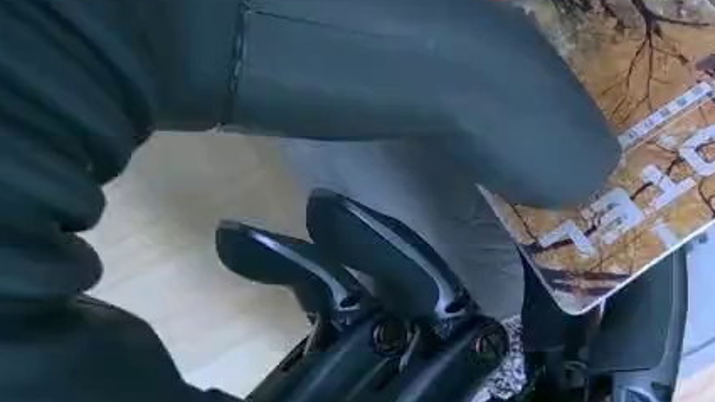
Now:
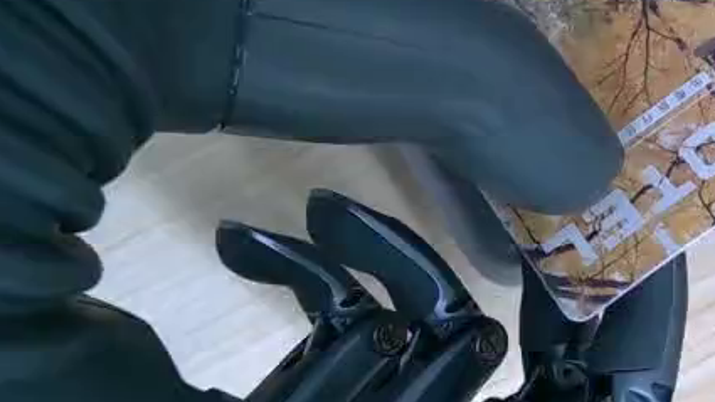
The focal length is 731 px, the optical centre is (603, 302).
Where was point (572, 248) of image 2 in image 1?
moved
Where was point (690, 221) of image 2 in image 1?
moved
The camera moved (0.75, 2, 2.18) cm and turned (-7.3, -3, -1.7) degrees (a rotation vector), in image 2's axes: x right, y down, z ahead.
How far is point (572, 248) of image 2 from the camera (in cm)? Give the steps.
Match in image 1: it moved, so can't triangulate
Estimated depth ≈ 12.5 cm
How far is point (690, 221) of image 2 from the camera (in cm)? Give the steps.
Match in image 1: it moved, so can't triangulate
Estimated depth ≈ 12.3 cm
